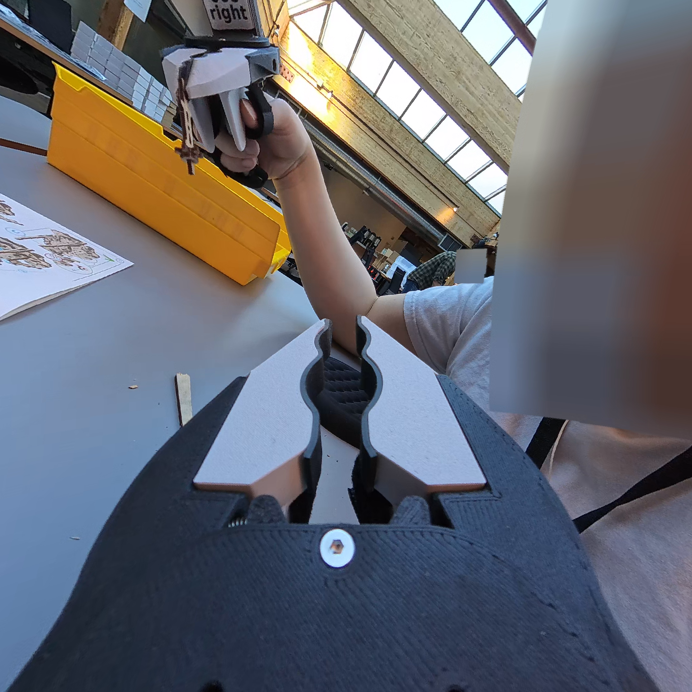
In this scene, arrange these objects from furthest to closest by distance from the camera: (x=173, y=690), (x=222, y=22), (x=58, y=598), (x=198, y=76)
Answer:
(x=222, y=22) > (x=198, y=76) > (x=58, y=598) > (x=173, y=690)

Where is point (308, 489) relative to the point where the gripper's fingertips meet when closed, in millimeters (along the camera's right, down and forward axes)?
(-23, 106, 33)

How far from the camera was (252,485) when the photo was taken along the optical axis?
0.064 meters

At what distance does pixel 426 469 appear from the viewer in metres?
0.067

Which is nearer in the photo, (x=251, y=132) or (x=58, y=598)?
(x=58, y=598)

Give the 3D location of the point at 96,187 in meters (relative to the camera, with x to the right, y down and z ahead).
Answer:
(-0.308, -0.195, 0.358)

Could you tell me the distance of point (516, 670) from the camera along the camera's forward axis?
38 millimetres

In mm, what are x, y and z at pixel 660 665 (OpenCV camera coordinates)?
(175, 178, 162)

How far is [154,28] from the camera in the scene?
4.476m

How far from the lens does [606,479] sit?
8.79 inches

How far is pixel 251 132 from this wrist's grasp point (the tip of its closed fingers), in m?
0.216

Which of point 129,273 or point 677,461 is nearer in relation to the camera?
point 677,461

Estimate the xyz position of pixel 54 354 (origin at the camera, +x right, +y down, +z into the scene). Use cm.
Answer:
(-15.8, 0.5, 15.7)

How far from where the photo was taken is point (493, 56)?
3.865m

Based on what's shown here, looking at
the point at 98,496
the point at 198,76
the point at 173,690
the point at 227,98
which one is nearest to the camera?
the point at 173,690

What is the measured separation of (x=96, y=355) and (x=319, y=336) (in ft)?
0.491

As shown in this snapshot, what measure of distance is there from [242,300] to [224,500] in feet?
1.146

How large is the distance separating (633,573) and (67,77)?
68.0cm

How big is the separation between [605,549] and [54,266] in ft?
1.441

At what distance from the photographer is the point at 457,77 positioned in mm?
3559

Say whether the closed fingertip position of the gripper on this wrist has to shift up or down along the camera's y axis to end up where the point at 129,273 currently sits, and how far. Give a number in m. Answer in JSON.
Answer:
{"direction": "up", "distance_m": 0.052}

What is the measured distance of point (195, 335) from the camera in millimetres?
251

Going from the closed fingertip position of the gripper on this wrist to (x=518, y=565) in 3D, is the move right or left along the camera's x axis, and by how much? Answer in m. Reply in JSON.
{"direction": "right", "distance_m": 0.031}

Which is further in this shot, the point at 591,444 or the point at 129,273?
the point at 129,273

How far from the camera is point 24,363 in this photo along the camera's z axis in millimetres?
144

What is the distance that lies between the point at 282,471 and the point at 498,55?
578.9 centimetres
